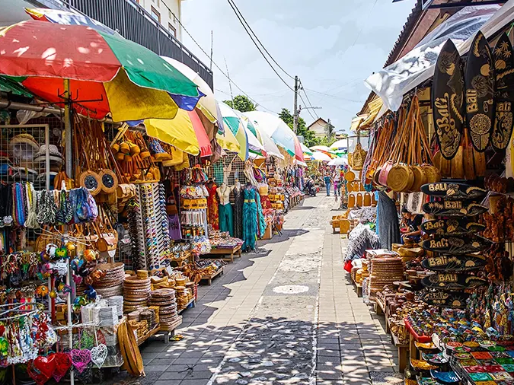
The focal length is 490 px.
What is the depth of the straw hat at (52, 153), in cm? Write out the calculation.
Endpoints: (34, 156), (62, 156)
Real span ≈ 28.2 cm
Span in pixels = 62 − 34 = 28 px
Distance from the camera = focal length × real span ÷ span in pixels = 490 × 28.2 ÷ 28 = 493.5 cm
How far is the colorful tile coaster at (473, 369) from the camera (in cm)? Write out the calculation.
Endpoints: (464, 369), (484, 368)
Real span ≈ 11.8 cm
Span in pixels = √((484 − 464)² + (369 − 368)²) = 20 px
Distance from the camera = focal length × real span ÷ span in pixels = 490 × 11.8 ÷ 20 = 289.1 cm
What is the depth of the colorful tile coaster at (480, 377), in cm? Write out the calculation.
Endpoints: (468, 374), (493, 379)
Real span ≈ 14.1 cm
Span in pixels = √((493 − 468)² + (379 − 374)²) = 25 px
Distance from the camera = focal length × real span ÷ span in pixels = 490 × 14.1 ÷ 25 = 276.4 cm
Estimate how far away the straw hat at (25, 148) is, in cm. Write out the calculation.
Endpoints: (8, 148), (39, 148)
Real span ≈ 29.9 cm
Span in pixels = 39 − 8 = 31 px
Distance from the camera = focal length × real span ÷ span in pixels = 490 × 29.9 ÷ 31 = 472.6 cm
